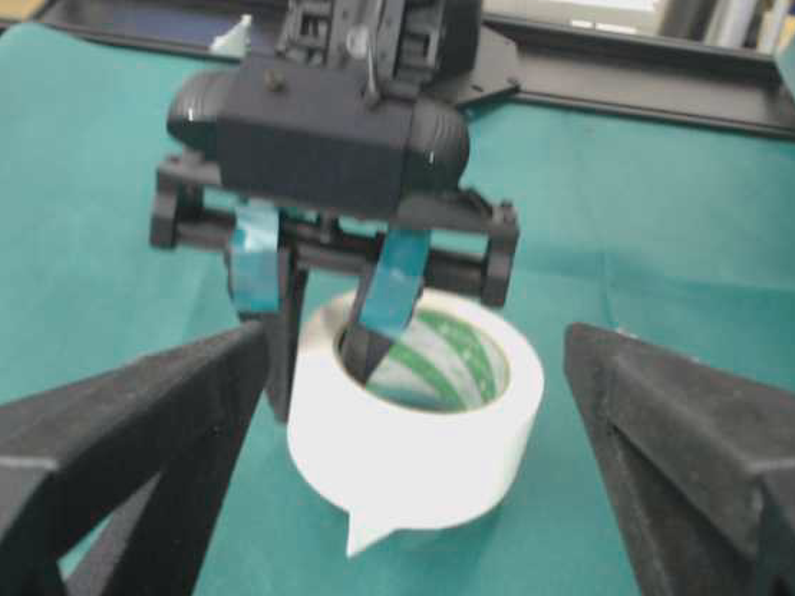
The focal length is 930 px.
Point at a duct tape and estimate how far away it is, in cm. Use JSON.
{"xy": [414, 435], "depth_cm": 33.7}
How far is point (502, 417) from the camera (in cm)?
35.0
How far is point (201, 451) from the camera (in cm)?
13.7
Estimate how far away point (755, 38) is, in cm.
238.1
